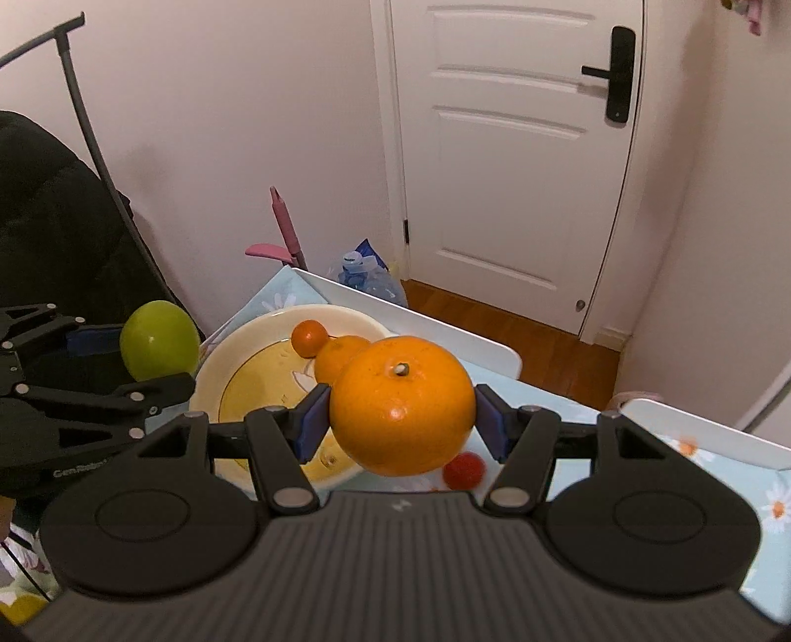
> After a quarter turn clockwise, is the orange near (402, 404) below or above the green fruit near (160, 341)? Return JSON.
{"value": "below"}
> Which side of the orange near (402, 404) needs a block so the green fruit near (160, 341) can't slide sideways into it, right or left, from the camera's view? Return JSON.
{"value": "left"}
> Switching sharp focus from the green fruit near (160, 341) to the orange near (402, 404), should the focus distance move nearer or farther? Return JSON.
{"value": "nearer"}
